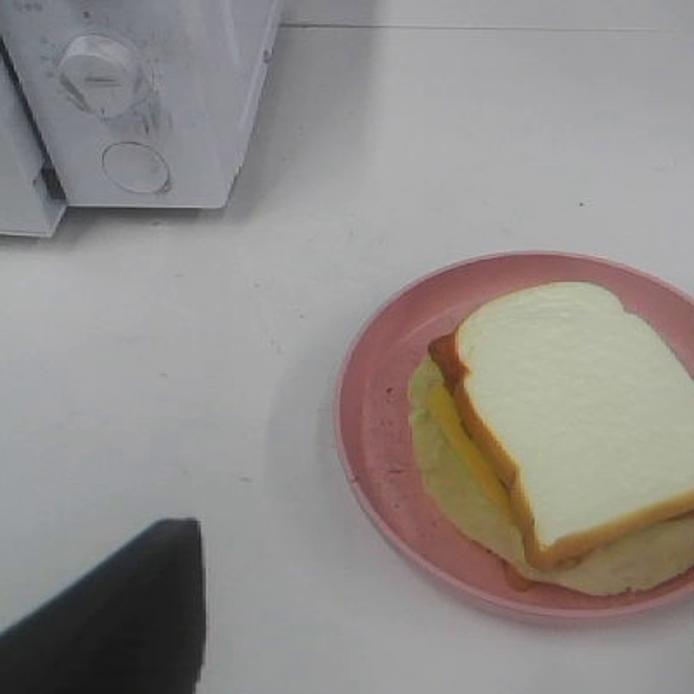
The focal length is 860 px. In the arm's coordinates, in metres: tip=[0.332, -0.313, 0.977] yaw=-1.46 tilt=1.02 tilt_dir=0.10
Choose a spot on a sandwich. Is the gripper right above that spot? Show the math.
Sandwich: at (585, 430)
Going straight down, the gripper lands: below the picture
Offset right in the picture: about 0.064 m
Offset up in the picture: about 0.153 m
Picture right, in the arm's axes = (cos(yaw), sin(yaw)) = (cos(-1.46), sin(-1.46)) = (0.111, -0.994)
Picture up, in the arm's axes = (-sin(yaw), cos(yaw)) = (0.994, 0.111)
Move = offset right * picture right + offset up * picture up = 0.064 * (0.111, -0.994) + 0.153 * (0.994, 0.111) = (0.159, -0.047) m
New position = tip + move = (0.332, -0.313) + (0.159, -0.047) = (0.491, -0.360) m
Length of the move = sqrt(0.159^2 + (-0.047)^2) = 0.166 m
Lined up (within 0.02 m)? 0.166 >= 0.02, so no
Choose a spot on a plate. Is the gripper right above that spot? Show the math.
Plate: at (378, 407)
Going straight down, the gripper lands: below the picture
Offset right in the picture: about -0.029 m
Offset up in the picture: about 0.194 m
Picture right, in the arm's axes = (cos(yaw), sin(yaw)) = (cos(-1.46), sin(-1.46)) = (0.111, -0.994)
Picture up, in the arm's axes = (-sin(yaw), cos(yaw)) = (0.994, 0.111)
Move = offset right * picture right + offset up * picture up = -0.029 * (0.111, -0.994) + 0.194 * (0.994, 0.111) = (0.190, 0.050) m
New position = tip + move = (0.332, -0.313) + (0.190, 0.050) = (0.522, -0.263) m
Length of the move = sqrt(0.190^2 + 0.050^2) = 0.196 m
Lined up (within 0.02 m)? 0.196 >= 0.02, so no
